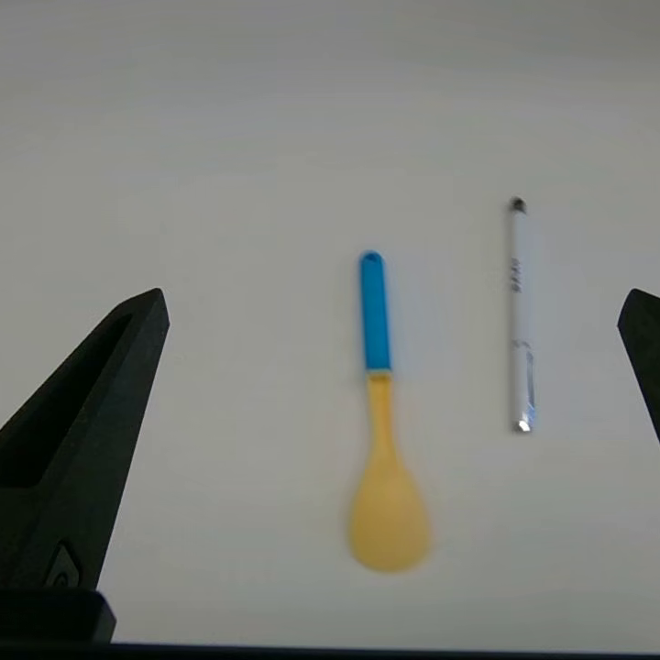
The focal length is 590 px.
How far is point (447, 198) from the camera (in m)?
0.419
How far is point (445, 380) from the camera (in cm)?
37.8
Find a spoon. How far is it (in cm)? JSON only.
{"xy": [379, 412], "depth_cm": 36.8}
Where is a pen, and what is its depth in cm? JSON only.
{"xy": [518, 317], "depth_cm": 38.5}
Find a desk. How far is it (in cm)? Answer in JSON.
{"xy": [24, 138], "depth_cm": 46.7}
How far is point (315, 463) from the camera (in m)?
0.367
